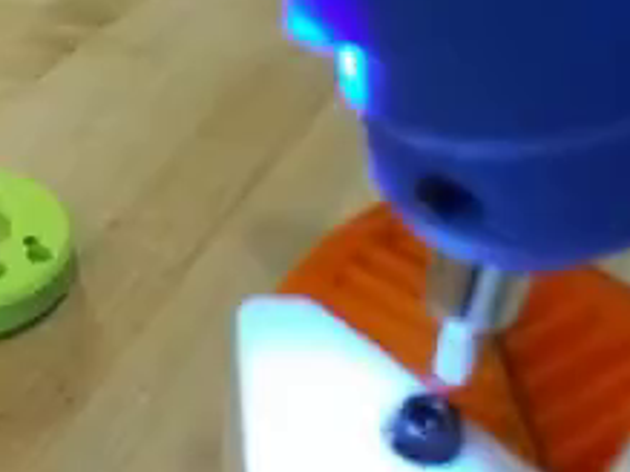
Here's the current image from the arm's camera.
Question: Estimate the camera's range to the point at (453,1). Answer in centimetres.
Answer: approx. 10 cm

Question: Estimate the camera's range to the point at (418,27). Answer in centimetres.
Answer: approx. 11 cm

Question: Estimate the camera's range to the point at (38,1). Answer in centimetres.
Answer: approx. 59 cm

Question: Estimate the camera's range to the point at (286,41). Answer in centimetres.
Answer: approx. 59 cm

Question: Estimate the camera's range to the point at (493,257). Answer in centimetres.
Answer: approx. 13 cm

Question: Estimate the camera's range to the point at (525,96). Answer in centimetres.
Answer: approx. 11 cm

